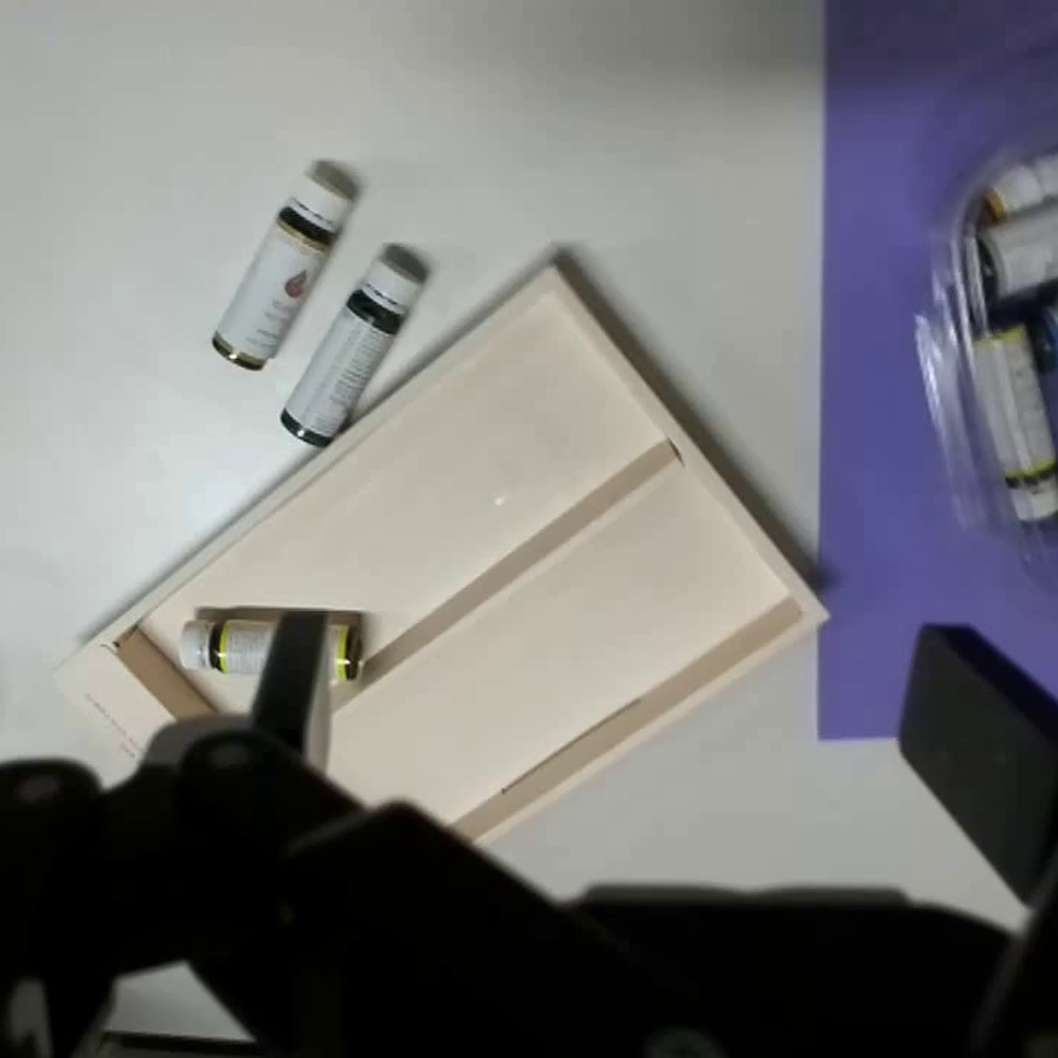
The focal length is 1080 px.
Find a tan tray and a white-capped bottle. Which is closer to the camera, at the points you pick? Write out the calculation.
Tan tray: at (512, 519), depth ≈ 46.3 cm
White-capped bottle: at (303, 232), depth ≈ 41.6 cm
Depths: 41.6 < 46.3
Answer: white-capped bottle
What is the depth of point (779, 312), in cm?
42.7
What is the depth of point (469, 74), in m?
0.41
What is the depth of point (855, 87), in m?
0.40
